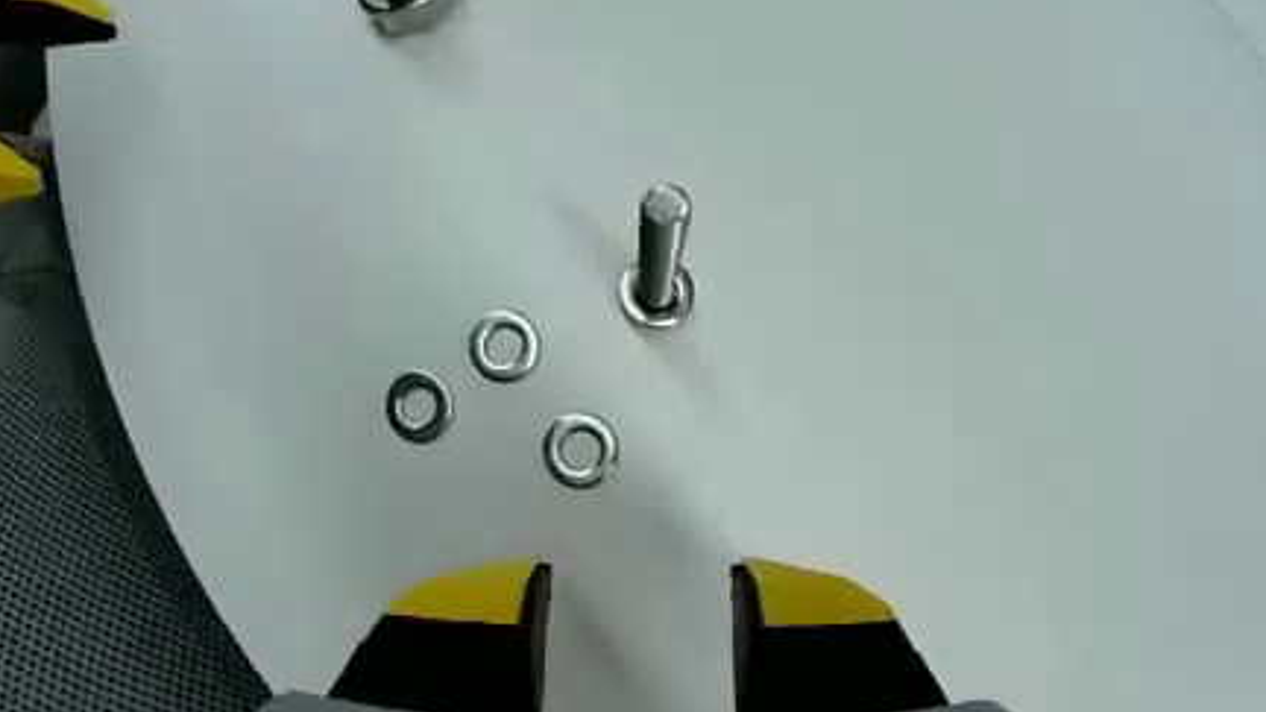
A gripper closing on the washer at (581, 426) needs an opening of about 1.9 cm.
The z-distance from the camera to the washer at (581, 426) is 16.2 cm.
